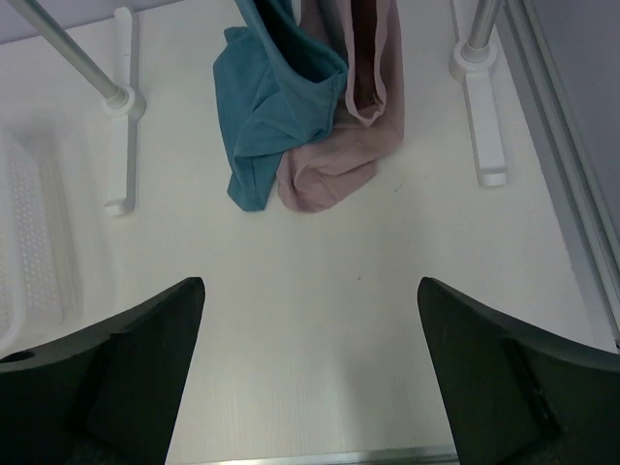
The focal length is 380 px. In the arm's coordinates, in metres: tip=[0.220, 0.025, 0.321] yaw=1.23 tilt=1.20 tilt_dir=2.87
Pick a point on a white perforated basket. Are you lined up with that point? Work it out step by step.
White perforated basket: at (31, 307)
Going straight down, the gripper lands at: (360, 336)
Error right in the picture ≈ -0.362 m
Error up in the picture ≈ 0.030 m
Picture right, in the arm's axes = (cos(yaw), sin(yaw)) = (cos(1.23), sin(1.23)) = (0.334, 0.942)
Picture up, in the arm's axes = (-sin(yaw), cos(yaw)) = (-0.942, 0.334)
Move = error right · picture right + error up · picture up = -0.362 · (0.334, 0.942) + 0.030 · (-0.942, 0.334) = (-0.149, -0.331) m
New position = tip + move = (0.220, 0.025) + (-0.149, -0.331) = (0.071, -0.306) m
Distance to move = √((-0.149)² + (-0.331)²) = 0.363 m
Lined up (within 0.02 m)? 0.363 ≥ 0.02, so no
